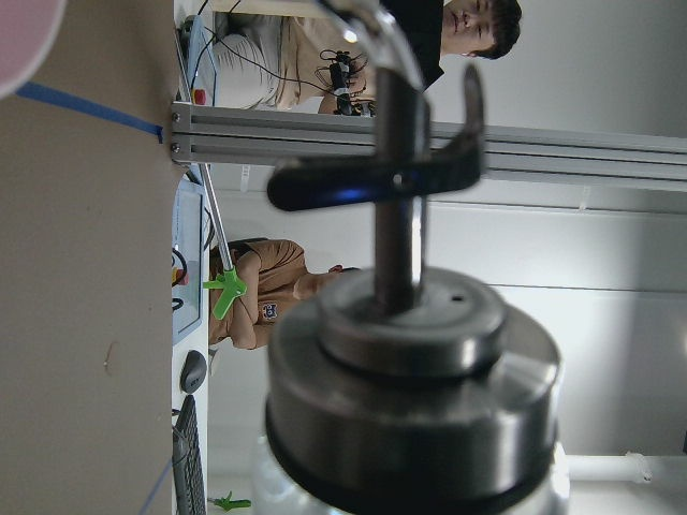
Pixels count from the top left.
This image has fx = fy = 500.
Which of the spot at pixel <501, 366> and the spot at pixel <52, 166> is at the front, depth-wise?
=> the spot at pixel <501, 366>
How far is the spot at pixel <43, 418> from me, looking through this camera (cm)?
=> 31.9cm
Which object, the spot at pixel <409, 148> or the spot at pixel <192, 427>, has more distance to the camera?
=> the spot at pixel <192, 427>
